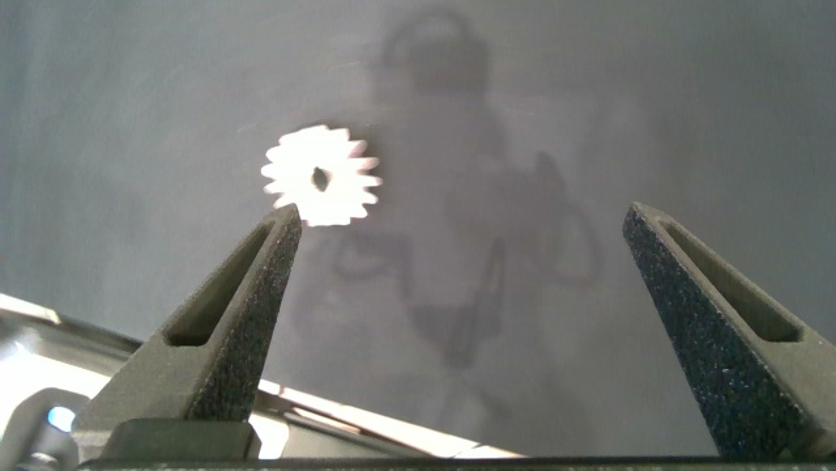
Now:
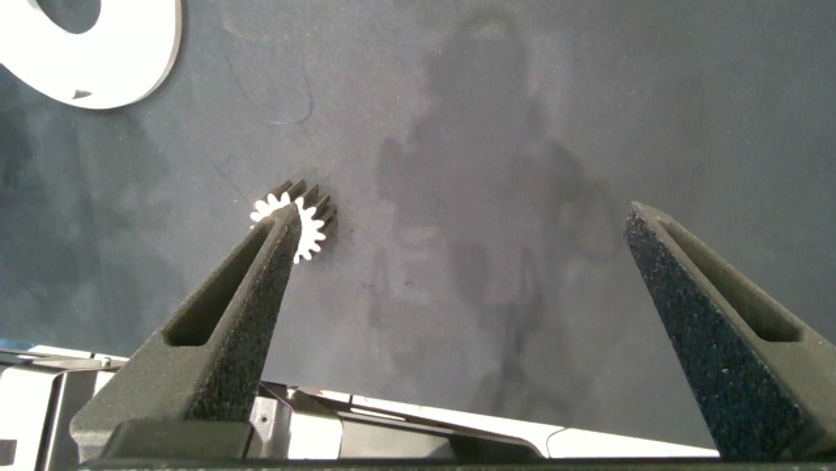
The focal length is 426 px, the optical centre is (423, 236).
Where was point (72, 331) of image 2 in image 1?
out of view
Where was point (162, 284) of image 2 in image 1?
[105, 212]
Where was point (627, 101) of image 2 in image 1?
[763, 135]
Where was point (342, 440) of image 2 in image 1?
[283, 448]
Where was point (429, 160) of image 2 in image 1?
[521, 141]
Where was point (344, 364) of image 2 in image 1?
[326, 363]
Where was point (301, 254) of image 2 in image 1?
[333, 217]
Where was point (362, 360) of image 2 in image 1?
[351, 363]
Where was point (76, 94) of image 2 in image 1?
out of view
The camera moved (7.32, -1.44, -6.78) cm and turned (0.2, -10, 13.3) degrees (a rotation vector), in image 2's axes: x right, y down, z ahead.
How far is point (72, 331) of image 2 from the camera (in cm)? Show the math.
In image 1: out of view, so can't triangulate
Estimated depth ≈ 37.1 cm
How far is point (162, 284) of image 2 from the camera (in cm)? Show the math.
In image 1: (105, 212)
Lens distortion: small
Corrected for the turn = (105, 212) rotated by (-0.2, 10, -13.3) degrees = (211, 274)
Parallax in x = 211 − 162 = 49 px
Pixels from centre = 211 − 423 = -212 px
Depth = (focal length × move right − pixels from centre × move ahead) / parallax = (426 × 7.32 − (-212) × (-6.78)) / 49 = (3118.32 − 1437.36) / 49 = 1680.96 / 49 = 34.3 cm
